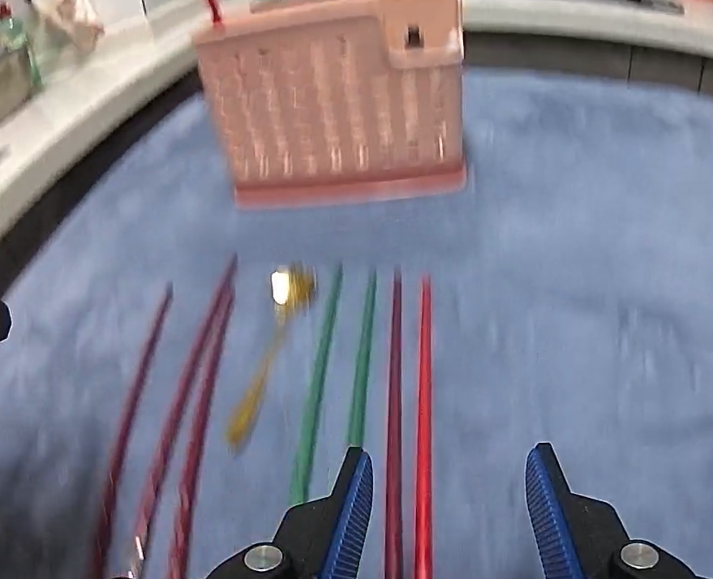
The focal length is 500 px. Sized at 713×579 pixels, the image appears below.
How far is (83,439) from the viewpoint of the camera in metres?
0.264

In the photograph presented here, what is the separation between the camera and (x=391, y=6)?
0.331m

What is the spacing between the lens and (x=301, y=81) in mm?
320

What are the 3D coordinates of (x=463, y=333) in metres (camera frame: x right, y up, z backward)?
(0.058, -0.024, -0.269)

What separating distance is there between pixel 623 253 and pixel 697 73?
0.563 meters

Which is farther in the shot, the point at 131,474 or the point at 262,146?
the point at 262,146

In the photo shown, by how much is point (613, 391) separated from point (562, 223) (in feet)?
0.456

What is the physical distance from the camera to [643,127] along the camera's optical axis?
41.2 cm

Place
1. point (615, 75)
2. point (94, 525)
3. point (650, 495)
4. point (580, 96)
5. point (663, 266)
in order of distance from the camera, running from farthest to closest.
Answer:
point (615, 75) → point (580, 96) → point (663, 266) → point (94, 525) → point (650, 495)

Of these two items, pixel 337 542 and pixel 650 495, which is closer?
pixel 337 542

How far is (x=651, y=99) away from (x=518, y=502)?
1.563 feet

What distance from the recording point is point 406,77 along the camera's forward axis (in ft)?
1.026

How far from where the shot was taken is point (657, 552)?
6.4 cm

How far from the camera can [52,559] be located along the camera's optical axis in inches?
8.26

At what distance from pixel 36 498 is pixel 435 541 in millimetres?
236

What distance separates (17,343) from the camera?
1.130 ft

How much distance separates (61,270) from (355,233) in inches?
10.88

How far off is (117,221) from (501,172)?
0.346m

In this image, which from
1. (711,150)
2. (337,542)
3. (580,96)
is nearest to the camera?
(337,542)

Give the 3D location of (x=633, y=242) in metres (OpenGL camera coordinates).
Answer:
(0.183, 0.035, -0.299)

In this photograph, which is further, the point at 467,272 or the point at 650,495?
the point at 467,272

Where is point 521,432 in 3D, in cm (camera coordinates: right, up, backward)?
(7.6, -6.7, -22.0)

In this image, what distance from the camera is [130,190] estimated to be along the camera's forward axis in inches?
18.67
